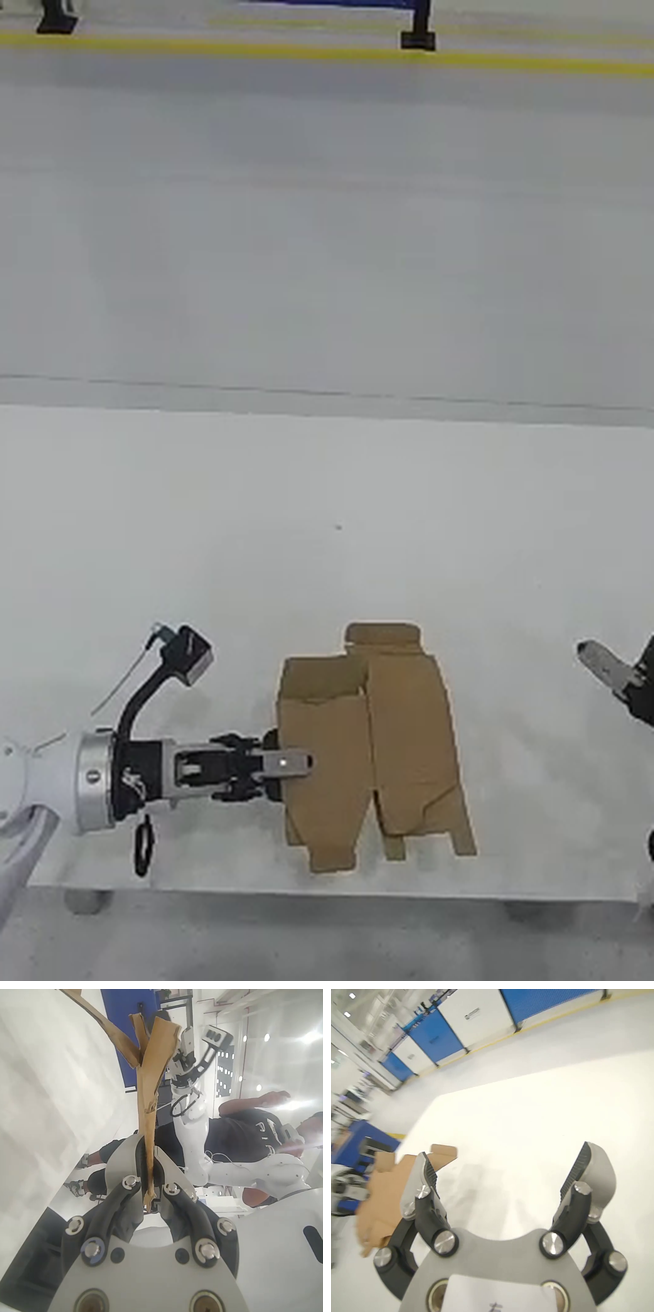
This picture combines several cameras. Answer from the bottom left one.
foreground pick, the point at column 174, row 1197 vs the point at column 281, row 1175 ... The point at column 174, row 1197.
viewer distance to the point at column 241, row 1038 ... 594.6 centimeters.
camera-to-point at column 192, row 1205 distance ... 8.1 centimeters.
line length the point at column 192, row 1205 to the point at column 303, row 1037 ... 617.5 centimeters.
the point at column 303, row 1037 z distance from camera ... 386.6 centimeters.
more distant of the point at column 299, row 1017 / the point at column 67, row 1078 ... The point at column 299, row 1017.
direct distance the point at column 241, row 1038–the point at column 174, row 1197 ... 798.6 centimeters.
